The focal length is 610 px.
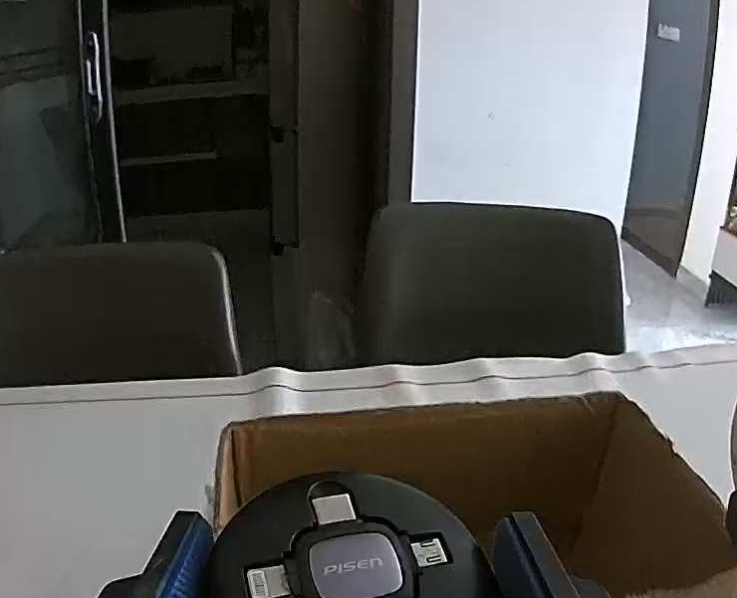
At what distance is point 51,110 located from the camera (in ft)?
4.281

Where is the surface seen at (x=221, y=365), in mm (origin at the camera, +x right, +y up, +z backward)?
(-160, -71, -653)

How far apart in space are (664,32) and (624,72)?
2484mm

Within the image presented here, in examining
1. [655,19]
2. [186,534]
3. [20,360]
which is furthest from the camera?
[655,19]

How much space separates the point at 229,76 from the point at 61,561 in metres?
3.034

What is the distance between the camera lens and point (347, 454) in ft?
1.071

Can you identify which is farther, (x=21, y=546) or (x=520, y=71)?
(x=520, y=71)

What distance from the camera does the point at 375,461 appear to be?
1.088 ft

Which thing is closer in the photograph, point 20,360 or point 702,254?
point 20,360

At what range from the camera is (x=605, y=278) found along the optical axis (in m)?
0.838

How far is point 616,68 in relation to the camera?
1.389 m

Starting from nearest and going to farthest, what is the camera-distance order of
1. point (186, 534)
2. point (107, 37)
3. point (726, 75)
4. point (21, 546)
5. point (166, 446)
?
point (186, 534)
point (21, 546)
point (166, 446)
point (107, 37)
point (726, 75)

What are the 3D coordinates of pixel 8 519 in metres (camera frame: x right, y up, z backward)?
(-0.296, -0.174, -0.415)

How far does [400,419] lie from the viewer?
32.4cm

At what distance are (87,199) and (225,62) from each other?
187.0cm

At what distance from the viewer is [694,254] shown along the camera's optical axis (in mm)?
2758

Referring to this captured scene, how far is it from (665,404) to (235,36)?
116.86 inches

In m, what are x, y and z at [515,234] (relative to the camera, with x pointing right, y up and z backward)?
(0.203, 0.092, -0.831)

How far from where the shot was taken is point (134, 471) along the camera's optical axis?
486mm

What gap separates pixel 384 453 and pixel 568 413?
0.111 metres

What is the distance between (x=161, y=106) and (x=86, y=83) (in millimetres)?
1842

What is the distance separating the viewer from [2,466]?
0.476m

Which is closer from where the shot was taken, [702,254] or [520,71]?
[520,71]
